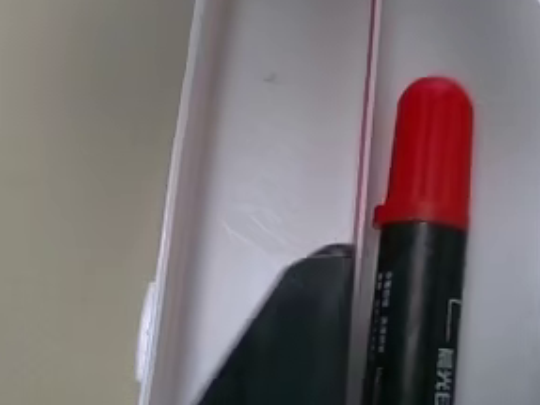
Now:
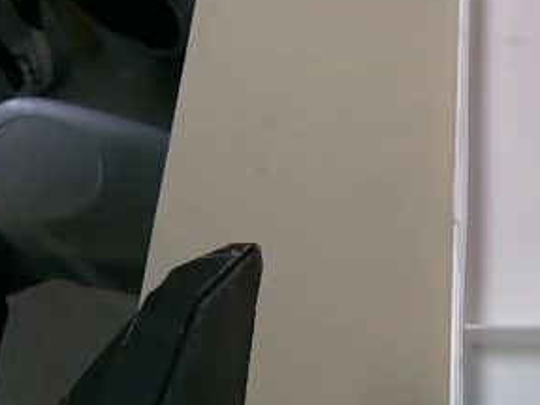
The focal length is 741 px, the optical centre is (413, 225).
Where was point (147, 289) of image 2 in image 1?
out of view
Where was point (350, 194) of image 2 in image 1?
[4, 289]
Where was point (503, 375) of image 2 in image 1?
out of view
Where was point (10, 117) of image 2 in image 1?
out of view
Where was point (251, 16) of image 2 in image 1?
out of view
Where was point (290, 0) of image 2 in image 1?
out of view
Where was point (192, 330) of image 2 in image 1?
on the gripper
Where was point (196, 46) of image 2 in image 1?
out of view
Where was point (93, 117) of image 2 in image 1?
out of view
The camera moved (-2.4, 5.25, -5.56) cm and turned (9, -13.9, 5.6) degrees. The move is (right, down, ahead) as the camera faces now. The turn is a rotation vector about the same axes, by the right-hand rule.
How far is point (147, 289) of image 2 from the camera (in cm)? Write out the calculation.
Match in image 1: out of view, so can't triangulate
Estimated depth ~ 21.5 cm
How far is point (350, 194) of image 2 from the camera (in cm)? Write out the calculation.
Match in image 1: (4, 289)
Lens distortion: small
Without the rotation = (4, 289) rotated by (-9, 13.9, -5.6) degrees = (219, 426)
Disparity in y = 426 - 194 = 232 px
Pixels from centre = 426 - 225 = 201 px
Depth = (focal length * move down - pixels from centre * move ahead) / disparity = (741 * 5.25 - 201 * (-5.56)) / 232 = (3890.25 - (-1117.56)) / 232 = 5007.81 / 232 = 21.6 cm
